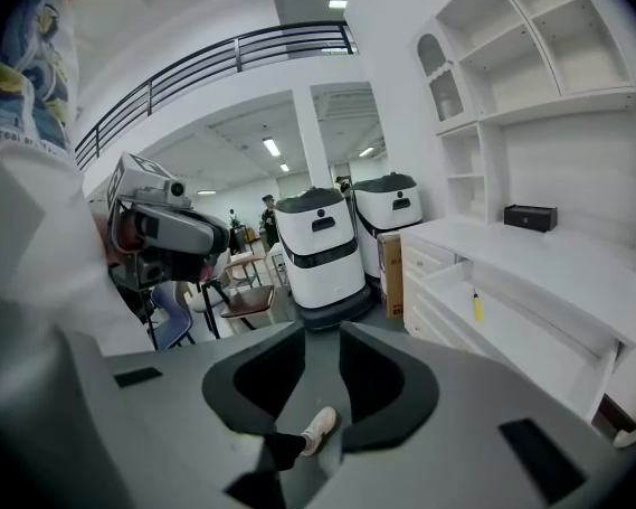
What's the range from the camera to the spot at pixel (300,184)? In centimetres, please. 479.9
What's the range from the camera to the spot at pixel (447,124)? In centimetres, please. 56.9
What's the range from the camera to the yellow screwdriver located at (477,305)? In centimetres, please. 37.3
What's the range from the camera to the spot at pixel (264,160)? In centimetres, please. 428.4
